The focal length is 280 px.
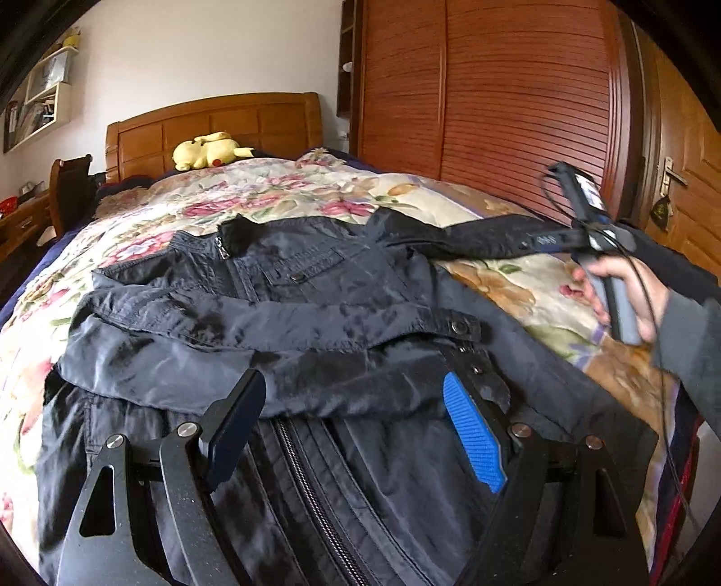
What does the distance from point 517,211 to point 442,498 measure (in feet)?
2.217

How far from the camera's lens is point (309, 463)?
15.8 centimetres

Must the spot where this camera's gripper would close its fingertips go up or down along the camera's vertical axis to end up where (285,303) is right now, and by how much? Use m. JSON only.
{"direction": "up", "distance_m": 0.035}

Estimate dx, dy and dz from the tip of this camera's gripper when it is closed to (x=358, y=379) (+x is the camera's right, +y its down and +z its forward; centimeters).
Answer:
(0.4, 1.9, 6.4)

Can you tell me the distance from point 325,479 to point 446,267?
1.195ft

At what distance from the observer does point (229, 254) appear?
0.427 metres

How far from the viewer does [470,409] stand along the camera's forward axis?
8.7cm

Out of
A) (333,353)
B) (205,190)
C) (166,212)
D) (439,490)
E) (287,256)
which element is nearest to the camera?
(439,490)

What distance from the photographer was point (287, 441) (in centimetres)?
16.8

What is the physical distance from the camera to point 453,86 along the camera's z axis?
77.8cm

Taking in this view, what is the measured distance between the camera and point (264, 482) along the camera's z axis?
0.456 feet

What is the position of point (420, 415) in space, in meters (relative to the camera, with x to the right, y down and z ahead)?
(0.049, 0.081, 0.186)

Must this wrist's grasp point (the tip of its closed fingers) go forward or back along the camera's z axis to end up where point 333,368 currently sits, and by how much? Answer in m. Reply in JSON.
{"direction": "forward", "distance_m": 0.077}

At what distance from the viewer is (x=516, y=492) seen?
48 millimetres

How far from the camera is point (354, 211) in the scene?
0.647m

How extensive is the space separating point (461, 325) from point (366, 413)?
0.434 feet

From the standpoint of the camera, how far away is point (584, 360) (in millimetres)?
236

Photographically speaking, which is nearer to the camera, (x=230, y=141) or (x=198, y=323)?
(x=198, y=323)

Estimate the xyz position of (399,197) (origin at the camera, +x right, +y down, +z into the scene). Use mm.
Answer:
(123, -279, 688)

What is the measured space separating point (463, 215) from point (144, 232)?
2.653ft

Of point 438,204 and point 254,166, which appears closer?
point 438,204

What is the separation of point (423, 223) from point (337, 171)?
742mm

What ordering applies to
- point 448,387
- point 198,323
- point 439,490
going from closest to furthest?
point 448,387 → point 439,490 → point 198,323

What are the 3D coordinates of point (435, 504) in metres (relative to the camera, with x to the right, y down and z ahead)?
(0.050, 0.121, 0.130)

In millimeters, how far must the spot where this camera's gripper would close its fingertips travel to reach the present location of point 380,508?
88

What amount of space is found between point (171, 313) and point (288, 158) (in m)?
1.620

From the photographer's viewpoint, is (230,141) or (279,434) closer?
(279,434)
